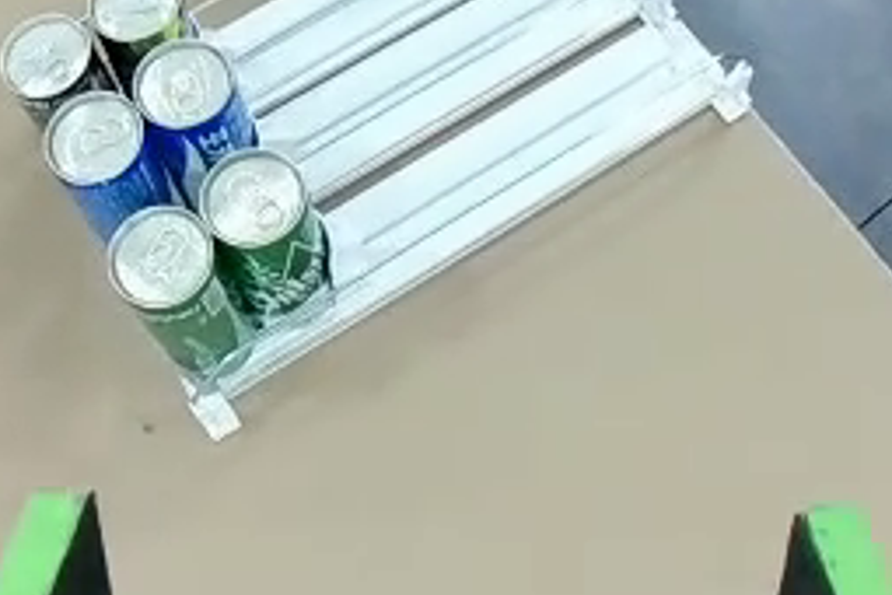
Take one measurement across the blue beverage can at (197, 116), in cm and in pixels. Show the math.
Actual size ≈ 4.9 cm
Edges: (153, 135), (243, 98)
Size in pixels = sqrt((243 - 153)^2 + (135 - 98)^2) = 97 px
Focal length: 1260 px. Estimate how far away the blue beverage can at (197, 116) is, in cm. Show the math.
Depth = focal length * actual size / size in pixels = 1260 * 4.9 / 97 = 63.6 cm
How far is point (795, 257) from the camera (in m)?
0.723
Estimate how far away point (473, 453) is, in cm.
68.6
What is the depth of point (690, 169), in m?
0.748
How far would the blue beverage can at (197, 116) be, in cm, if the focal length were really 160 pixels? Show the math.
Depth = focal length * actual size / size in pixels = 160 * 4.9 / 97 = 8.1 cm
